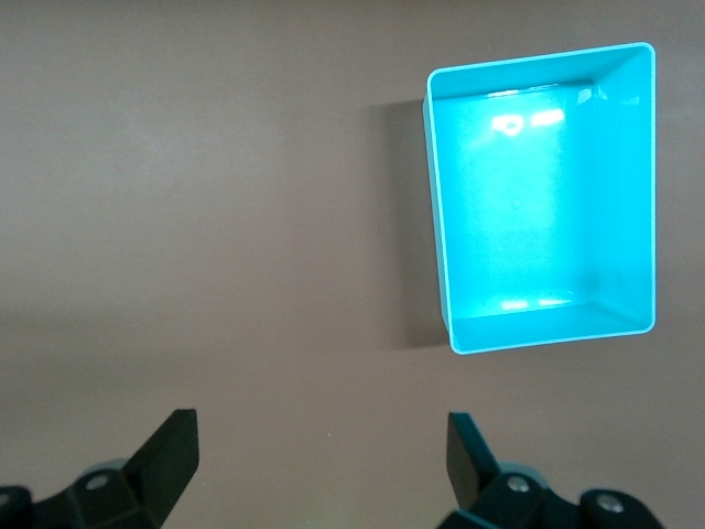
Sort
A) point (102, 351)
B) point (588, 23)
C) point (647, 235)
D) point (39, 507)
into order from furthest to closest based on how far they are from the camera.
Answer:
point (102, 351), point (588, 23), point (647, 235), point (39, 507)

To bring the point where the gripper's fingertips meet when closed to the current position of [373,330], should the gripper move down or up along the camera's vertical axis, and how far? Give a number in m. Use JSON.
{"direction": "down", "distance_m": 0.031}

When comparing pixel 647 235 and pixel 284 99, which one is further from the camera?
pixel 284 99

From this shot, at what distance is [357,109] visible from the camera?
55.7 centimetres

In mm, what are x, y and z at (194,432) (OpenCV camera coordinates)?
(-56, 58, 147)

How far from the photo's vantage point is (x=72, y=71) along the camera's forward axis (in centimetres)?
55.2

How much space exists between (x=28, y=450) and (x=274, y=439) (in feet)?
1.237

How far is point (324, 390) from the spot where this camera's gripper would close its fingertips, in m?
0.475

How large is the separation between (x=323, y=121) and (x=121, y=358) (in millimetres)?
444

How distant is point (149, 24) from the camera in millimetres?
542

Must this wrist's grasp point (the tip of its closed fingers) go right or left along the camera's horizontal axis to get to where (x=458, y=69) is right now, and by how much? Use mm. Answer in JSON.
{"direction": "right", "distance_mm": 121}

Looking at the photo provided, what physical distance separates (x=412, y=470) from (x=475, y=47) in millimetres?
600

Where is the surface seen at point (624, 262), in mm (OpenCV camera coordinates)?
(338, -4, 532)

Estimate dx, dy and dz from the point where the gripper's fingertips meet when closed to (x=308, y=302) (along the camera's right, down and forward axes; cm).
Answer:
(-5.4, -0.9, 43.6)

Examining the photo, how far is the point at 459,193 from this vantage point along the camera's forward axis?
1.881ft

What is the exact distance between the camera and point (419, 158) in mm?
566

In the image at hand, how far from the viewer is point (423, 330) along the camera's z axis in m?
0.605

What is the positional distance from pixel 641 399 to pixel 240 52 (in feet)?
2.431

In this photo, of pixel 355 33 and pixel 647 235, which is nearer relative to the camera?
pixel 647 235

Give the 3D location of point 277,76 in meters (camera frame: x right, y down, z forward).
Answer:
(-0.102, -0.246, 0.551)

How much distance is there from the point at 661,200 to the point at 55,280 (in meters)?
0.846

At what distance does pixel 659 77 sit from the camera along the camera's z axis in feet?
1.792

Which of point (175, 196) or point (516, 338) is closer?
point (516, 338)

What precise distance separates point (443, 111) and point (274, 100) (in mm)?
221

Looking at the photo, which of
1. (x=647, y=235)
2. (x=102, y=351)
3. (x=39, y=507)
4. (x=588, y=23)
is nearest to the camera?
(x=39, y=507)

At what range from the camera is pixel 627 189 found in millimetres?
509

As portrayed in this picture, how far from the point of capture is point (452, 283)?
594mm
